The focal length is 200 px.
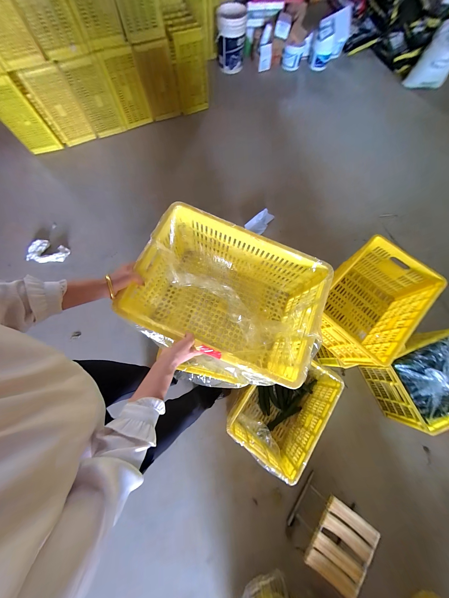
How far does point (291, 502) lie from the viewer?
1031 mm

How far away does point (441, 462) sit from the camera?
38.68 inches

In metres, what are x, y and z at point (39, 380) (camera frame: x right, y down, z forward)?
(-0.218, 0.094, 0.238)

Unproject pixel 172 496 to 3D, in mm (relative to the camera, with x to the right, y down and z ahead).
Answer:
(-273, 1028, 1069)

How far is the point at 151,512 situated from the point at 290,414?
2.844ft

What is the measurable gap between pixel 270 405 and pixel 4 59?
2430 millimetres

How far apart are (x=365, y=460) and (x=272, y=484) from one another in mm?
511

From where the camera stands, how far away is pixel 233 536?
1009 mm

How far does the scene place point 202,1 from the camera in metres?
1.576

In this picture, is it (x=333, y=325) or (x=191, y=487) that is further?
(x=191, y=487)

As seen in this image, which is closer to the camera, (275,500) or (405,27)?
(275,500)

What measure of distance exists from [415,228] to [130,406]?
2729mm

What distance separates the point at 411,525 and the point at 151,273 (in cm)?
158.5

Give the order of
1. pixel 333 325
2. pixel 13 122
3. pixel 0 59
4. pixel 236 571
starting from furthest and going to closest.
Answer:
pixel 13 122
pixel 0 59
pixel 236 571
pixel 333 325

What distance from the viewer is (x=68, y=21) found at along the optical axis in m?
1.196

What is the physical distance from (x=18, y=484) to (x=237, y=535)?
133.3 centimetres

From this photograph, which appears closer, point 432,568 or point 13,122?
point 432,568

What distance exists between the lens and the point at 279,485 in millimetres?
1069

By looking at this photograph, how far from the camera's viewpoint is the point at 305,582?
2.863ft

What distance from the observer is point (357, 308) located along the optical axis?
1.051m

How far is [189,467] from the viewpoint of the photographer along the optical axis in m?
1.123

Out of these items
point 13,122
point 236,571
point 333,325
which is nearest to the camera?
point 333,325

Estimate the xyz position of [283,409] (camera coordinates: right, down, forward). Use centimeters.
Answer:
(34.5, 63.9, 117.4)
